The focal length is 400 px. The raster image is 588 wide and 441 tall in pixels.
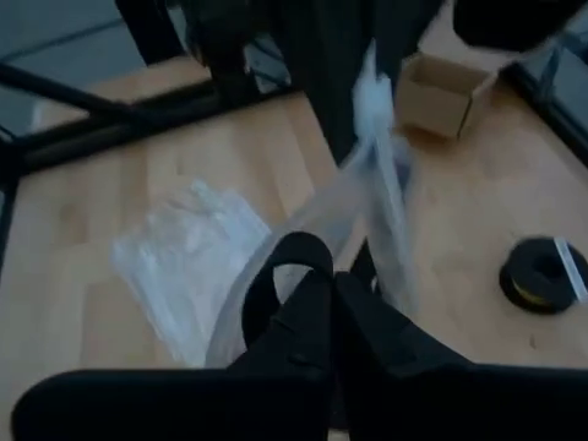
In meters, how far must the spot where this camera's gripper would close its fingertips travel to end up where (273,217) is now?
0.376

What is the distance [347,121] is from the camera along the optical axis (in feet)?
0.368

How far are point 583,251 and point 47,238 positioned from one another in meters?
0.633

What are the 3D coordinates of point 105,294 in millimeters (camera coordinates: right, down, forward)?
(-219, 86, 458)

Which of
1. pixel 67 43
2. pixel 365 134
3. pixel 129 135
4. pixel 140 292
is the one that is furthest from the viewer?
pixel 67 43

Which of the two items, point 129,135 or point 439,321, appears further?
point 129,135

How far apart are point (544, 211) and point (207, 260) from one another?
37.8cm

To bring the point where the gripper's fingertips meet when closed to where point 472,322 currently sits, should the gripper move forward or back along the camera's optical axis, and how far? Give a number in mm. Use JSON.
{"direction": "forward", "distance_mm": 270}

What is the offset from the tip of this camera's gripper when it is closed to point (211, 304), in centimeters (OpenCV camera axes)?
(-9.9, 7.2, 32.1)

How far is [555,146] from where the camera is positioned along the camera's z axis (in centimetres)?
47.6

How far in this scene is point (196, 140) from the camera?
58.0 cm

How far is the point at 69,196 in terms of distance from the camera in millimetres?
559

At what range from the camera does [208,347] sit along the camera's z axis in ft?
1.274

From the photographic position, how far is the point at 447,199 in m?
0.460

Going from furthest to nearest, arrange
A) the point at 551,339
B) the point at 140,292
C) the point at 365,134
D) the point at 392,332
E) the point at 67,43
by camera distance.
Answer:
the point at 67,43 → the point at 140,292 → the point at 551,339 → the point at 365,134 → the point at 392,332

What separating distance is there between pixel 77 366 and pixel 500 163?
529 millimetres

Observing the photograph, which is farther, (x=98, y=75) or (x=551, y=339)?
(x=98, y=75)

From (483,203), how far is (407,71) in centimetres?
19.8

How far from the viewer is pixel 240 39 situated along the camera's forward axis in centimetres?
52.5

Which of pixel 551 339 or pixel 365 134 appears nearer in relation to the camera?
pixel 365 134

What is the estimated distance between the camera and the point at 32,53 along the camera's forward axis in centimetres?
225.5

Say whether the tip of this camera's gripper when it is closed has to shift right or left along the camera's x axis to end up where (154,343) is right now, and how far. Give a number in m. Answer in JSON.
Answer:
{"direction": "left", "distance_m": 0.156}

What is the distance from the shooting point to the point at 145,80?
676mm

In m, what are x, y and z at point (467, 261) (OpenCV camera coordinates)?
(0.180, 0.043, 0.414)

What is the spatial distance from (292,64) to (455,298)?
32.9 cm

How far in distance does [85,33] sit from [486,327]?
8.690 ft

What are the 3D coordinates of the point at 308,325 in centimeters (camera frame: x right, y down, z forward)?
(0.3, 1.9, 7.3)
